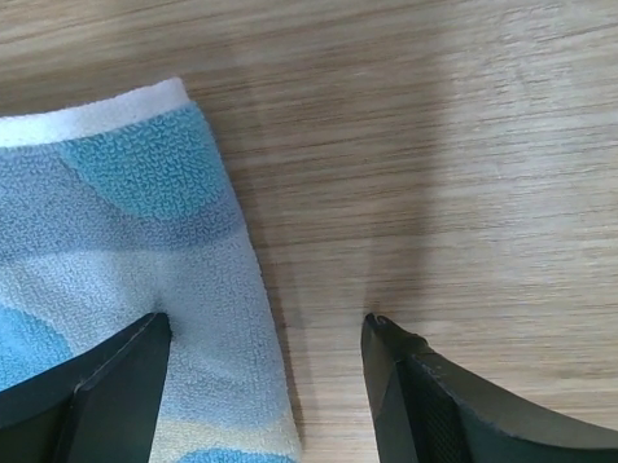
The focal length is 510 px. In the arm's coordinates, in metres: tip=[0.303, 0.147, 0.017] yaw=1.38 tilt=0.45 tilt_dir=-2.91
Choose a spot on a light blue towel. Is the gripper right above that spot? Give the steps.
Light blue towel: pixel (18, 237)
Going straight down, the gripper lands at: (263, 327)
Gap right in the image ≈ -0.065 m
Gap up in the image ≈ 0.027 m
Image right, in the arm's axes = (cos(yaw), sin(yaw)) = (cos(1.38), sin(1.38)) = (0.190, 0.982)
Image up, in the arm's axes = (-sin(yaw), cos(yaw)) = (-0.982, 0.190)
Move = gap right · image right + gap up · image up = -0.065 · (0.190, 0.982) + 0.027 · (-0.982, 0.190) = (-0.039, -0.059) m
Target = tip + move = (0.303, 0.147) + (-0.039, -0.059) = (0.264, 0.088) m
Length of the move = √((-0.039)² + (-0.059)²) = 0.071 m
Lined up (within 0.02 m)? 0.071 ≥ 0.02, so no
